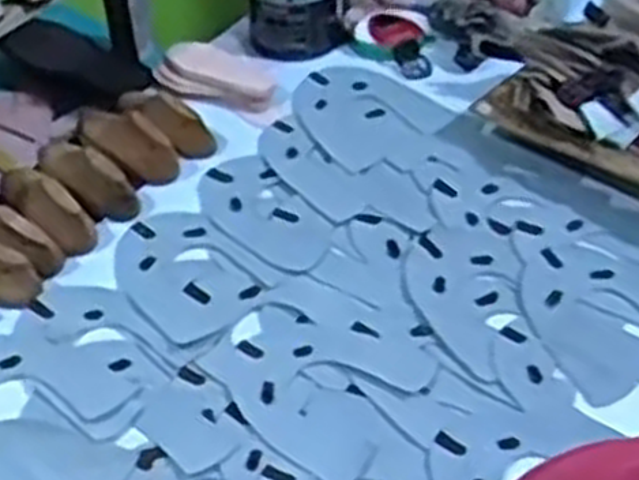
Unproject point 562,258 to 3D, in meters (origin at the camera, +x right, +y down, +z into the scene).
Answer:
(0.233, 0.018, 1.029)

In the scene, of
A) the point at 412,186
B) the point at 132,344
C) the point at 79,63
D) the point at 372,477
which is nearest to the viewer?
the point at 372,477

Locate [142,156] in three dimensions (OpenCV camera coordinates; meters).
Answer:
(-0.179, -0.084, 1.105)

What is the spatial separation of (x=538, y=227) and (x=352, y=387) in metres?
0.27

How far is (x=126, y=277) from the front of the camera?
1.02 meters

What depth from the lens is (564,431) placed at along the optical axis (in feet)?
2.92

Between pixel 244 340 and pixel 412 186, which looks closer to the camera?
pixel 244 340

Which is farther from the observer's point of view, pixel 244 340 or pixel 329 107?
pixel 329 107

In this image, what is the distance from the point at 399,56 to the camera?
1.27 m

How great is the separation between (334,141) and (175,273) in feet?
0.81

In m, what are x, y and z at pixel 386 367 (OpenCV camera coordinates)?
(0.058, 0.111, 0.933)

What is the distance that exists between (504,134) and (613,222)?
155mm

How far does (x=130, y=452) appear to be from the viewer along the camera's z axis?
34.77 inches

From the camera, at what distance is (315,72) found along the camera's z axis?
48.69 inches

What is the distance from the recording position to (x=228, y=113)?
116.9 cm

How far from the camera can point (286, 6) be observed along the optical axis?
1.24 meters

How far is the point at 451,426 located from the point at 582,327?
0.17 metres

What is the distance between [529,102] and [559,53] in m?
0.08

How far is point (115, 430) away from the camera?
0.90 meters

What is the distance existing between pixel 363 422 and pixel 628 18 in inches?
22.90

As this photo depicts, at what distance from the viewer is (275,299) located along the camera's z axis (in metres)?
0.99

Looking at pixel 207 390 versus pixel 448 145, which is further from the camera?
pixel 448 145

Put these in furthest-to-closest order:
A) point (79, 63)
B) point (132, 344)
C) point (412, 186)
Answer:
point (79, 63)
point (412, 186)
point (132, 344)
